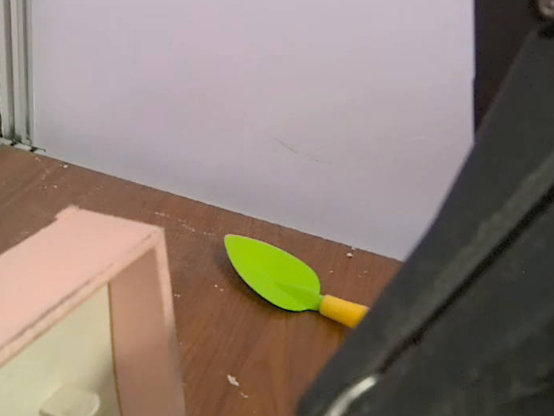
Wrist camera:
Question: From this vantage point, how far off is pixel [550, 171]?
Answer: Roughly 3.4 inches from the viewpoint.

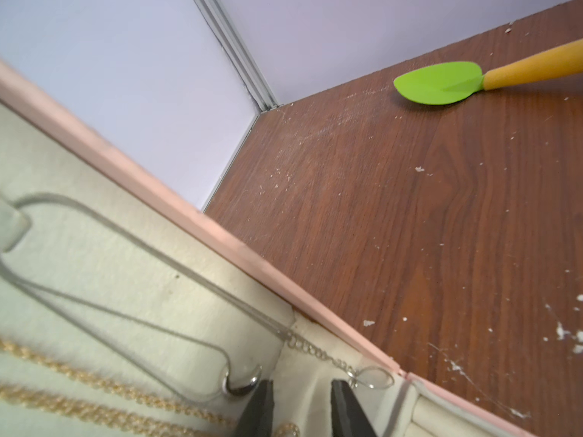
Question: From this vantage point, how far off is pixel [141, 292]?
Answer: Roughly 3.2 inches from the viewpoint.

